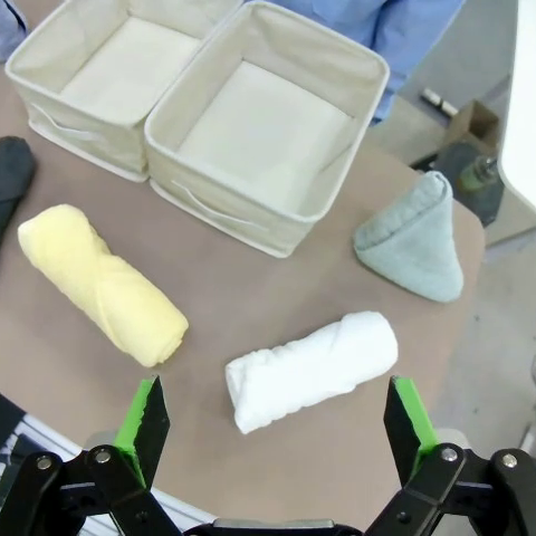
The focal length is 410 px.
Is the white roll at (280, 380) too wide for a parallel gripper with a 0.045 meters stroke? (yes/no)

Yes.

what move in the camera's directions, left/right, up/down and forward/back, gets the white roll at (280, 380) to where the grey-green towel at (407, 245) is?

0.155 meters right, 0.155 meters up, 0.028 meters forward.

